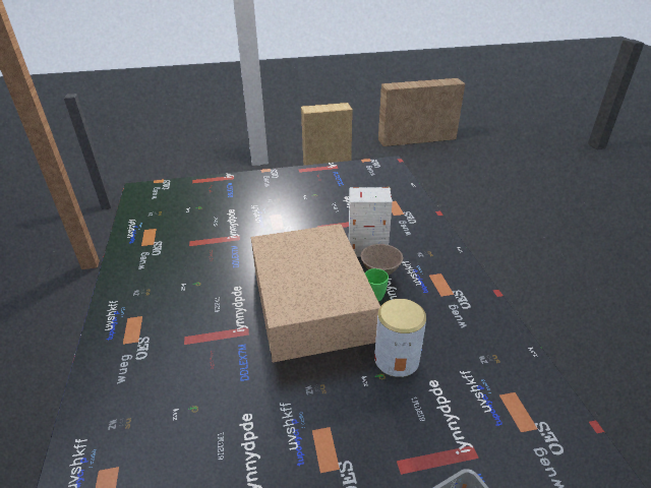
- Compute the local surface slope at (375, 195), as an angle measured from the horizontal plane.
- around 0 degrees
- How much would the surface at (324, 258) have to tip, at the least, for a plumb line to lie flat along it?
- around 90 degrees
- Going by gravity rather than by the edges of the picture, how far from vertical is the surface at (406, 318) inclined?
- around 90 degrees
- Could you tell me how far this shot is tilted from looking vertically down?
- around 54 degrees
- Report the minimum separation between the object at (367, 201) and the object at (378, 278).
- around 10 centimetres
